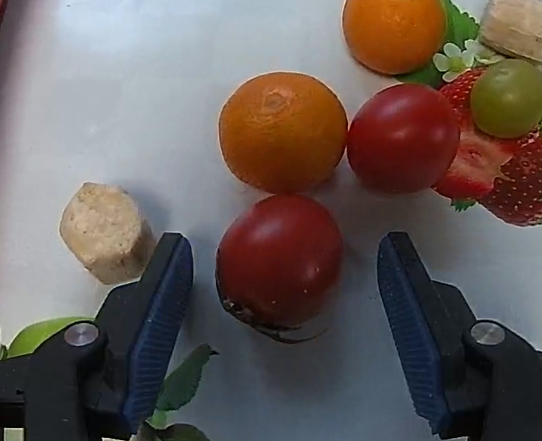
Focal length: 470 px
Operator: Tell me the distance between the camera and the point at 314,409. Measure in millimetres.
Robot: 124
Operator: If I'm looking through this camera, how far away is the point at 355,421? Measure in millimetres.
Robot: 123
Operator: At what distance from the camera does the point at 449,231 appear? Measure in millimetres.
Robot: 137
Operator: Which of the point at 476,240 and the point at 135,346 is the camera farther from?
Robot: point at 476,240
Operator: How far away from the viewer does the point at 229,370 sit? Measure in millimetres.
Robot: 127
